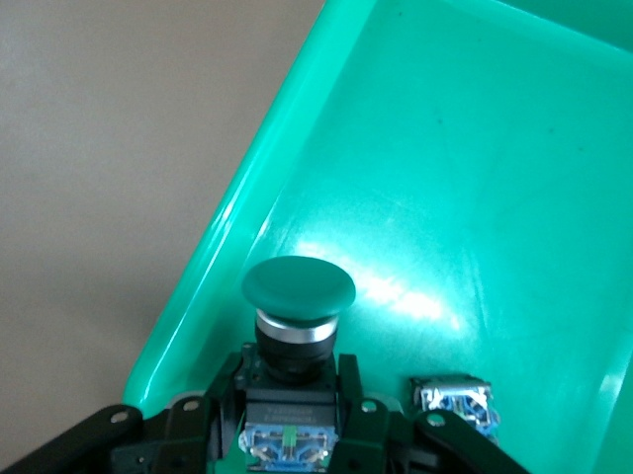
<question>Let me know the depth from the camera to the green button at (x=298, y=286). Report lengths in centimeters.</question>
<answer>About 14.0cm.</answer>
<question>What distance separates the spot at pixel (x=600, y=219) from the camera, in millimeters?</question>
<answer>Estimated at 216mm.</answer>
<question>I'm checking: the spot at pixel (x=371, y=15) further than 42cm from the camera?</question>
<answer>no</answer>
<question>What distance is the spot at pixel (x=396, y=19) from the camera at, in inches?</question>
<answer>I'd estimate 9.3in.</answer>
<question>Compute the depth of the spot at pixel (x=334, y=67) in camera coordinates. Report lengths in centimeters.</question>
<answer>Roughly 22.6cm from the viewpoint.</answer>
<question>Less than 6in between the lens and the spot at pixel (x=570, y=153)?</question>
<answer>no</answer>
